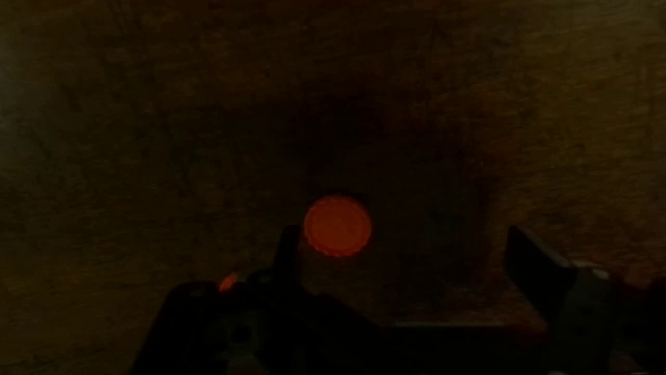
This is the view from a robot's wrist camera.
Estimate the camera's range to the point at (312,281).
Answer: 0.199m
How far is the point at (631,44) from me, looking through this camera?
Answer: 0.136m
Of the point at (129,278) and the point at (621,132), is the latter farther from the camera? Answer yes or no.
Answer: no
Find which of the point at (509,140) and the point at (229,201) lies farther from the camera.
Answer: the point at (229,201)
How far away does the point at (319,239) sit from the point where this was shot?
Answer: 0.174m
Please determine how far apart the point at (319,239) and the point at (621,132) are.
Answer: 0.130m
